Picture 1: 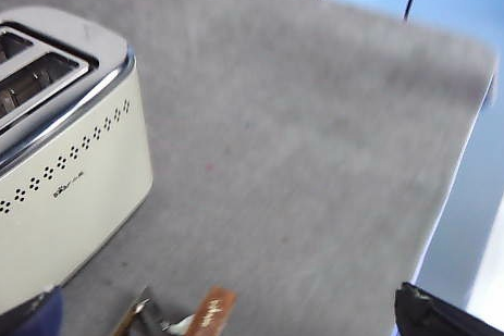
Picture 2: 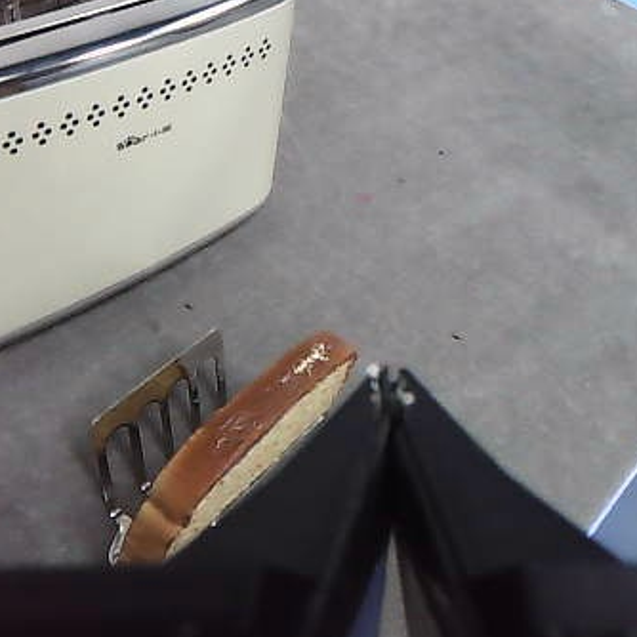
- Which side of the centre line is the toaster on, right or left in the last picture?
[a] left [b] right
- a
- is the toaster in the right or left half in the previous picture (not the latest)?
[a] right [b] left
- b
